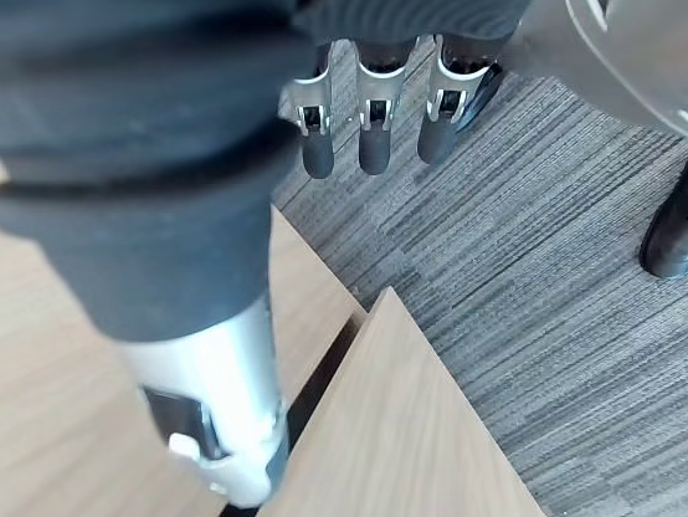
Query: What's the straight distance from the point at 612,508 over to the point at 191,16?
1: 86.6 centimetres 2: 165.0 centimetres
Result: 1
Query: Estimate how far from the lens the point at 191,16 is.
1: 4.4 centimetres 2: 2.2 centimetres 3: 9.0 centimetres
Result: 1
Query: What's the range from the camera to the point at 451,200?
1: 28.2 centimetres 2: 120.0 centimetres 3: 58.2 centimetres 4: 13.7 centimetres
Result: 3
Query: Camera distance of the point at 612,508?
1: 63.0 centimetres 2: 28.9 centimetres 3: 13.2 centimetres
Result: 1
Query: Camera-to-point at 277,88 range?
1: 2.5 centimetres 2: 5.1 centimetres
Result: 2
